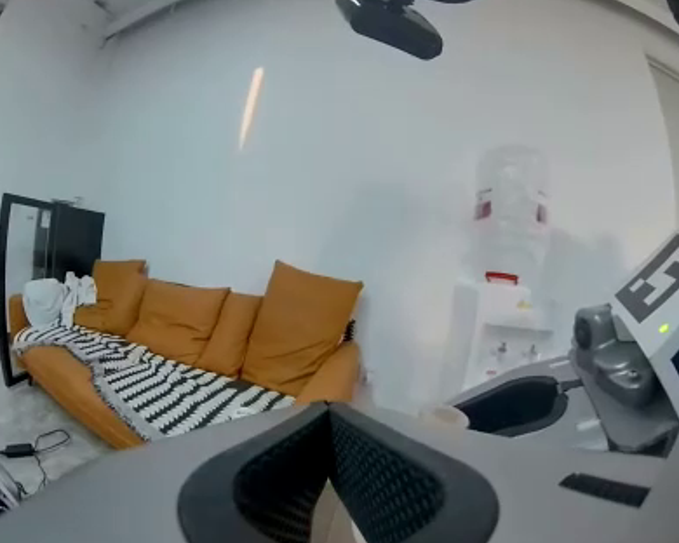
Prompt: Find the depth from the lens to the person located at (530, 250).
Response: can't see any person

